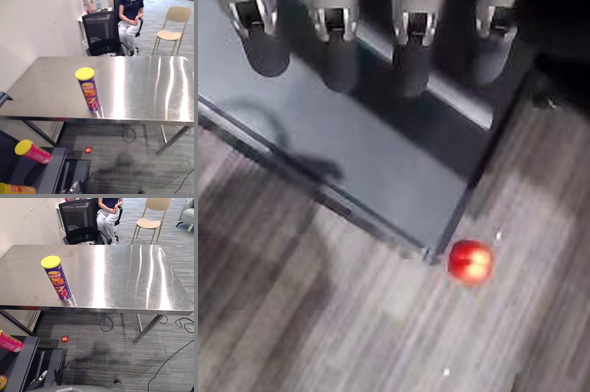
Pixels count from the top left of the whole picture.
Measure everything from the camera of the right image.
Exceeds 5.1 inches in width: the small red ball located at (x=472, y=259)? no
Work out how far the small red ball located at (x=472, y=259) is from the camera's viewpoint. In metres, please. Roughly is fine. around 0.64 metres
